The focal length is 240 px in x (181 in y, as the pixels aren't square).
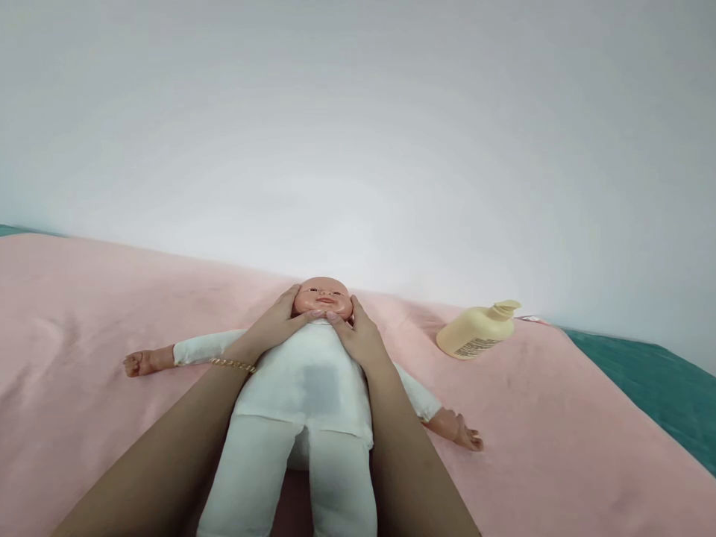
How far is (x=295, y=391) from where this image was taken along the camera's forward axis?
25.7 centimetres

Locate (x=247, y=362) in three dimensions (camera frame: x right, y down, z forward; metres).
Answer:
(-0.133, 0.148, 0.264)

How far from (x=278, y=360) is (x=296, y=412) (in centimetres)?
7.4

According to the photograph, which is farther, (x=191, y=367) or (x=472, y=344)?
(x=472, y=344)

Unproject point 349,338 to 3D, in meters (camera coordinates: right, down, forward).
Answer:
(-0.015, 0.130, 0.336)

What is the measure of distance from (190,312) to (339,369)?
0.292 m

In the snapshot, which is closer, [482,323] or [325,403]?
[325,403]

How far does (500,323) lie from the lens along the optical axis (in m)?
0.410

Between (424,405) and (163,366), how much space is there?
344 millimetres

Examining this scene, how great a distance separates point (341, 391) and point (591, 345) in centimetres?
69.4

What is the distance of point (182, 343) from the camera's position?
286 millimetres

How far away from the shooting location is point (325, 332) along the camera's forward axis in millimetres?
344

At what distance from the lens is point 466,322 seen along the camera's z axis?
1.392ft

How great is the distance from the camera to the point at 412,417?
284 millimetres

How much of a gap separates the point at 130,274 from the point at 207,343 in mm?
324

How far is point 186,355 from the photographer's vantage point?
27.8cm

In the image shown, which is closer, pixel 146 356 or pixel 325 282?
pixel 146 356

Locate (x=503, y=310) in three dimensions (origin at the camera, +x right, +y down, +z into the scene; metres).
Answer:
(0.215, 0.084, 0.402)

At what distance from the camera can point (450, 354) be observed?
47.1cm

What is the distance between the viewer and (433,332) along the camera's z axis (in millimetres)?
513

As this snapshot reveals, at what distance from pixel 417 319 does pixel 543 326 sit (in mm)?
379
